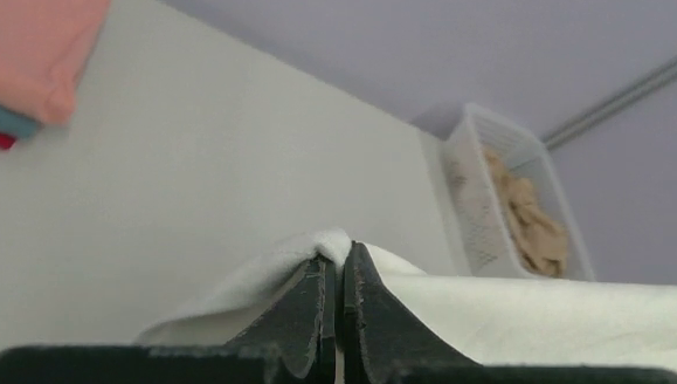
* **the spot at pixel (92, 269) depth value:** 47.9 cm
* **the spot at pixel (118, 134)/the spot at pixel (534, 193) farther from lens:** the spot at pixel (534, 193)
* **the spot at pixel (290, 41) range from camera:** 79.5 cm
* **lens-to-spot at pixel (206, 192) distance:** 60.2 cm
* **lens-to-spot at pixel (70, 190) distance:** 50.2 cm
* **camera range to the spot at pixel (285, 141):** 72.7 cm
